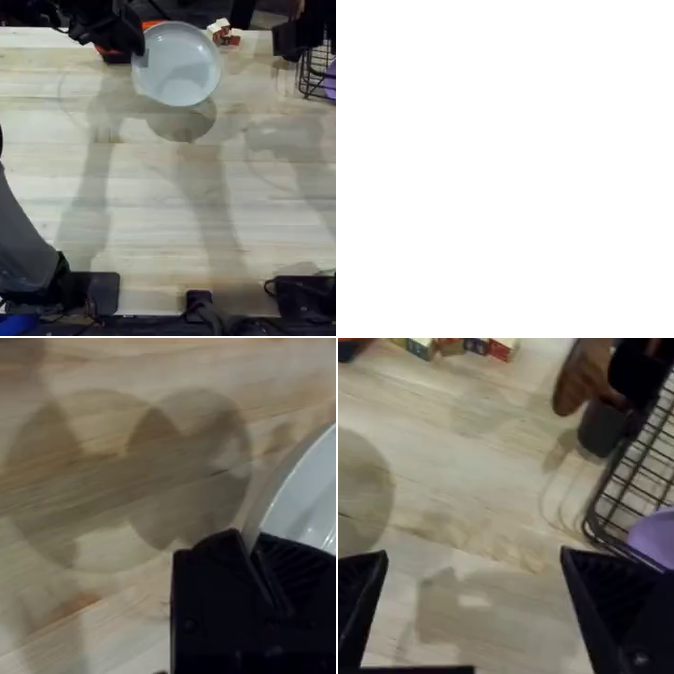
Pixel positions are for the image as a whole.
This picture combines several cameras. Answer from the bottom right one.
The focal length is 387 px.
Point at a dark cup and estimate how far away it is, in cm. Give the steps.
Position in the image: (606, 428)
Edge pixels: (582, 417), (622, 438)
Size in the image = sqrt((622 - 582)^2 + (438 - 417)^2) = 45 px
Real size: about 4.6 cm
Depth = focal length * real size / size in the image = 387 * 4.6 / 45 = 39.6 cm
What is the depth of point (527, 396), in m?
0.487
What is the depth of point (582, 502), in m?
0.465
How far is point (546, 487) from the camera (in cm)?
46.6
